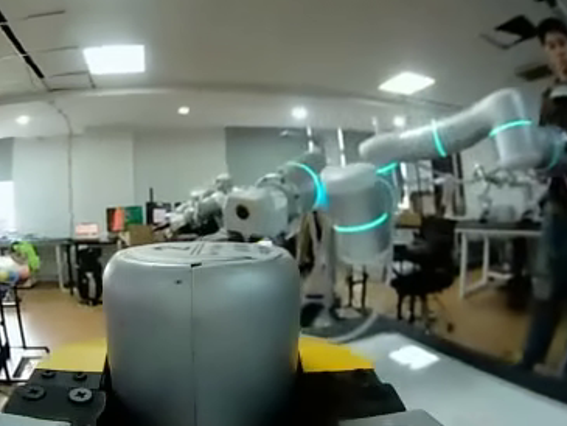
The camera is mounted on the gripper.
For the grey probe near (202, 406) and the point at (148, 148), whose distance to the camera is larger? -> the point at (148, 148)
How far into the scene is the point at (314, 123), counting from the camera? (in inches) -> 212.4 in
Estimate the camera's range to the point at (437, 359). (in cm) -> 57.1 cm
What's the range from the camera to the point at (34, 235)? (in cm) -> 358.8 cm
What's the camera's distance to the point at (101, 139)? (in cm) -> 407.9 cm
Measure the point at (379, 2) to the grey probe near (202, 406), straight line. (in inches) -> 115.9 in
